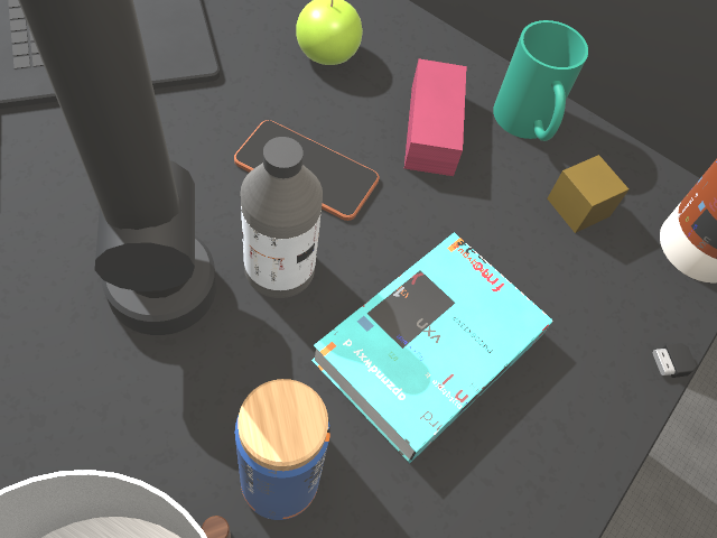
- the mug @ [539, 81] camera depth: 743mm
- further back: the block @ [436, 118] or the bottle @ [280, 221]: the block
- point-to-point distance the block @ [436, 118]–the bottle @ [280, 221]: 260mm
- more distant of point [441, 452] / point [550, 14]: point [550, 14]
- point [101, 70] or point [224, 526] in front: point [101, 70]
